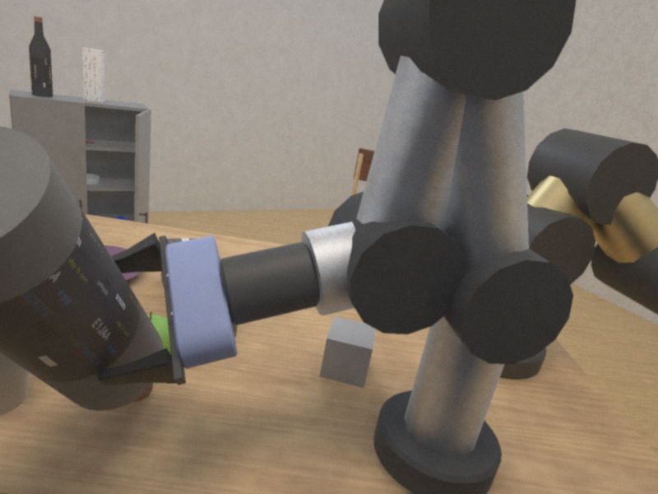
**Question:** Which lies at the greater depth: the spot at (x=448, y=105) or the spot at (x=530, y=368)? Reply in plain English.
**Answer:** Comparing how far the spot at (x=448, y=105) and the spot at (x=530, y=368) are from the camera, the farther is the spot at (x=530, y=368).

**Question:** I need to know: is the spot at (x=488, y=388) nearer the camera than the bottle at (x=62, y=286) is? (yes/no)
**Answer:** no

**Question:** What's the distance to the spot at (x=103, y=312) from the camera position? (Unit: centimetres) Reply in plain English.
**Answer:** From where the picture was taken, the spot at (x=103, y=312) is about 29.0cm away.

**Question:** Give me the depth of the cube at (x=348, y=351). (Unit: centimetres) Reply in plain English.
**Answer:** The cube at (x=348, y=351) sits 54.0cm from the camera.

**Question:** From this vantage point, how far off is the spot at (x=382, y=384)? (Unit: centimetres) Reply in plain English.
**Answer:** From the lens, the spot at (x=382, y=384) is about 56.6cm away.

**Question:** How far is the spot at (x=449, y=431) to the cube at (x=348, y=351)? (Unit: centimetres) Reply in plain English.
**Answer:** Taking depth into account, the spot at (x=449, y=431) and the cube at (x=348, y=351) are 15.9cm apart.

